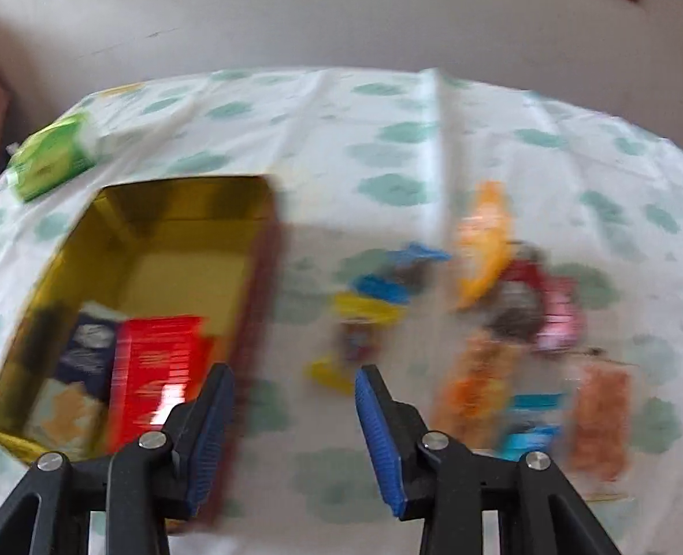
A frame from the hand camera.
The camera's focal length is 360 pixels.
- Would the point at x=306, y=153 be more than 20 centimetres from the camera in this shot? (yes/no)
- Yes
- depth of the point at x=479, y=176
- The point at x=479, y=176 lies at roughly 31.7 centimetres from the camera.
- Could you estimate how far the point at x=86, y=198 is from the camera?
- The point at x=86, y=198 has a depth from the camera of 32.8 centimetres.
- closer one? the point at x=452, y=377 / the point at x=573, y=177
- Comparing the point at x=452, y=377 and the point at x=573, y=177, the smaller distance from the camera belongs to the point at x=452, y=377.
